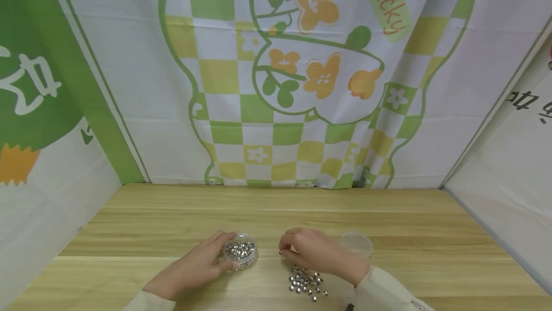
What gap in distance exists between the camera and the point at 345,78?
1.500ft

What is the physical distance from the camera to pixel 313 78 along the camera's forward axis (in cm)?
43.5

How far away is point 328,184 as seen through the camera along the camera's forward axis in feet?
2.17

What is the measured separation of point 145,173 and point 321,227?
525mm

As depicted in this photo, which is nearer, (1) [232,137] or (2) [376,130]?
(1) [232,137]

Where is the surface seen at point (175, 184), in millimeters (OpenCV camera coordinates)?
(-326, 101, 646)

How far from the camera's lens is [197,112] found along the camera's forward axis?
1.543 ft

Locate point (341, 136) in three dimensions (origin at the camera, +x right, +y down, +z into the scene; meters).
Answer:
(0.150, -0.052, 0.539)

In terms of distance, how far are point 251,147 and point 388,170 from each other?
404 mm

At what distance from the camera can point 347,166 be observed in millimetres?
602

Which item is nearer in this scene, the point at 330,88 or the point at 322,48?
the point at 322,48

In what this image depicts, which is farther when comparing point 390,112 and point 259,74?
point 390,112

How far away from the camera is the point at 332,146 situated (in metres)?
0.56

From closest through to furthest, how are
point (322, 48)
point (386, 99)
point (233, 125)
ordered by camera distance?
point (322, 48)
point (233, 125)
point (386, 99)

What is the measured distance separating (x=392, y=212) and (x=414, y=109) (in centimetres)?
31.5

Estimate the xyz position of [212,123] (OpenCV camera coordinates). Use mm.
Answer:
(-162, -80, 487)

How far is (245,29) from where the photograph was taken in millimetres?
388

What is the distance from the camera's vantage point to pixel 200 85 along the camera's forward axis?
0.43 m

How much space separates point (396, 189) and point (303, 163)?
1.097 feet

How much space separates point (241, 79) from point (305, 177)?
0.34m

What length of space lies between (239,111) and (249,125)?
4.4 centimetres

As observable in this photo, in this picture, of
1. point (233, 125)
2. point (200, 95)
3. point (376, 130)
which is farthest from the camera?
point (376, 130)

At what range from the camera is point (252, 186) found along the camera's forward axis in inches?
25.83
